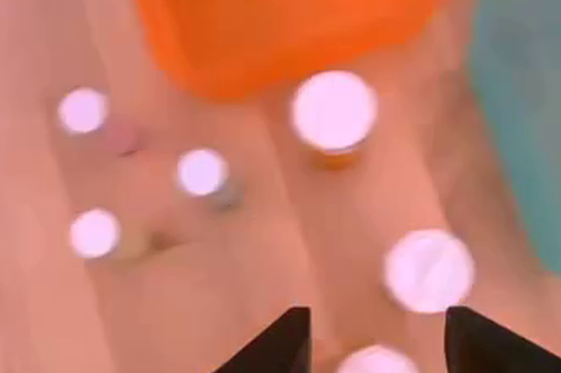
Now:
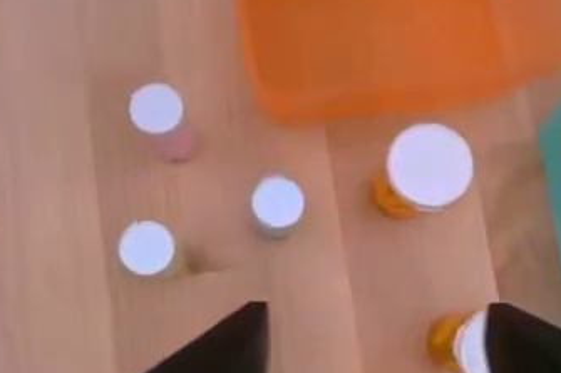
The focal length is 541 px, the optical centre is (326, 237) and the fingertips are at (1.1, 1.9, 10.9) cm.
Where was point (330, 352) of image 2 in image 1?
[294, 301]
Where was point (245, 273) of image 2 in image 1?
[205, 243]
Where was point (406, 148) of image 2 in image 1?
[308, 101]
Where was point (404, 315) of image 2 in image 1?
[356, 257]
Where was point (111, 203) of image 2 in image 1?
[80, 203]
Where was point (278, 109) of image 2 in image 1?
[202, 88]
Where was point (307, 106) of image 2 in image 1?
[224, 79]
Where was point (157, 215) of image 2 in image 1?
[119, 206]
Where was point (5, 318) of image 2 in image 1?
[10, 319]
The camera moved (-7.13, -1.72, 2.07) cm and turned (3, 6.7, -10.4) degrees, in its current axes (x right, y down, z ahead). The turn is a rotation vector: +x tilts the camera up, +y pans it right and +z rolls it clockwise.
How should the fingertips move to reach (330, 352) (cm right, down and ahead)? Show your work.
In image 1: (294, 301)
Lens distortion: small
With the camera's turn undone = (294, 301) rotated by (-3, -6.7, 10.4) degrees = (216, 318)
Disparity in x = 216 - 330 = -114 px
Pixels from centre = 216 - 326 = -110 px
Depth = (focal length × move right - pixels from centre × move ahead) / disparity = (541 × (-7.13) - (-110) × 2.07) / (-114) = (-3857.33 - (-227.7)) / (-114) = -3629.63 / (-114) = 31.8 cm
Right of the camera = (x - centre x) × depth / focal length = (330 - 326) × 31.8 / 541 = 0.2 cm
Down from the camera = (y - centre y) × depth / focal length = (352 - 237) × 31.8 / 541 = 6.8 cm
From the fingertips = (right, down, depth) - fingertips = (0.2, 6.8, 31.8) - (1.1, 1.9, 10.9) = (-0.9, 4.9, 20.9) cm
Between the fingers? no
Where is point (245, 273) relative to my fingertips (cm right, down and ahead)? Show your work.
In image 1: (205, 243)
Lens distortion: small
With the camera's turn undone = (205, 243) rotated by (-3, -6.7, 10.4) degrees = (135, 243)
Disparity in x = 135 - 245 = -110 px
Pixels from centre = 135 - 326 = -191 px
Depth = (focal length × move right - pixels from centre × move ahead) / disparity = (541 × (-7.13) - (-191) × 2.07) / (-110) = (-3857.33 - (-395.37)) / (-110) = -3461.96 / (-110) = 31.5 cm
Right of the camera = (x - centre x) × depth / focal length = (245 - 326) × 31.5 / 541 = -4.7 cm
Down from the camera = (y - centre y) × depth / focal length = (273 - 237) × 31.5 / 541 = 2.1 cm
From the fingertips = (right, down, depth) - fingertips = (-4.7, 2.1, 31.5) - (1.1, 1.9, 10.9) = (-5.8, 0.2, 20.6) cm
Between the fingers? no
